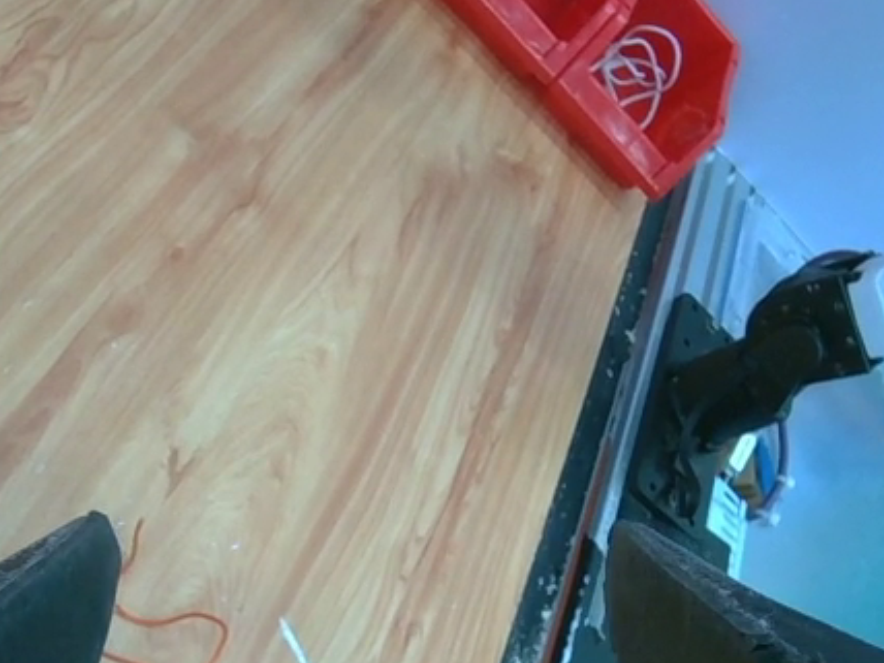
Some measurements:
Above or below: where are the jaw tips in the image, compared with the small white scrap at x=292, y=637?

above

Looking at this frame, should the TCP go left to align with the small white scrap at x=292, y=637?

yes

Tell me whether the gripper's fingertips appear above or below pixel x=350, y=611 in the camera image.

above

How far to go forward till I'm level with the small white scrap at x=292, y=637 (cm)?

10.5 cm

